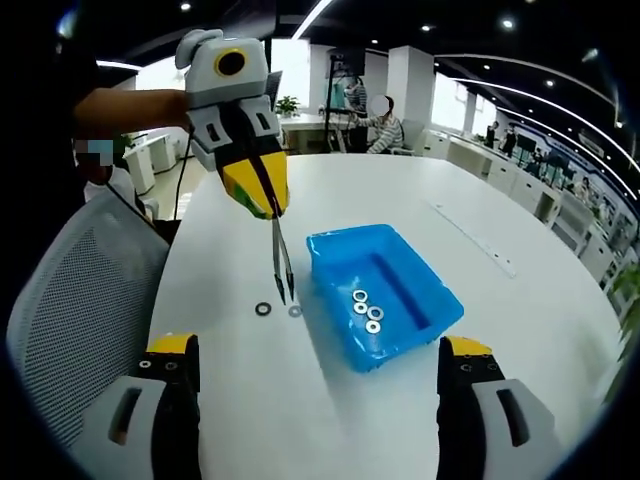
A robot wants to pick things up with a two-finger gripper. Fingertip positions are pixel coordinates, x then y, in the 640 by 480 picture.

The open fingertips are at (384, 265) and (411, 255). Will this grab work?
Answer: Yes

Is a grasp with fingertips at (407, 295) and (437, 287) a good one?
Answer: Yes

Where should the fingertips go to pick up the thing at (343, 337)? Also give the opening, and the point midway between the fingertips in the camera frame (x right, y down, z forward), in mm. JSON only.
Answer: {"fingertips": [[394, 342], [403, 368]], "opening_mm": 28, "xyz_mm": [72, 103, 168]}

